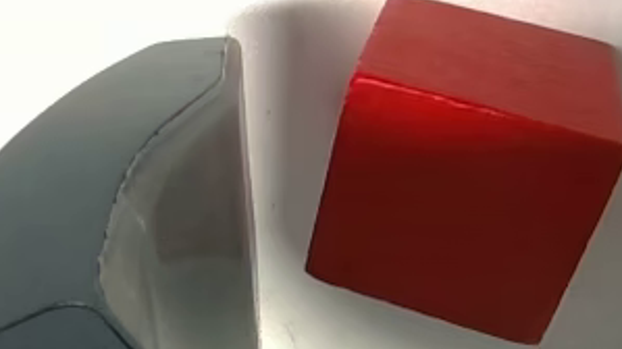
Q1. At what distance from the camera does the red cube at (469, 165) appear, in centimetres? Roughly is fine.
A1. 12 centimetres

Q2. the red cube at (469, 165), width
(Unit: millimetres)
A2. 40 millimetres

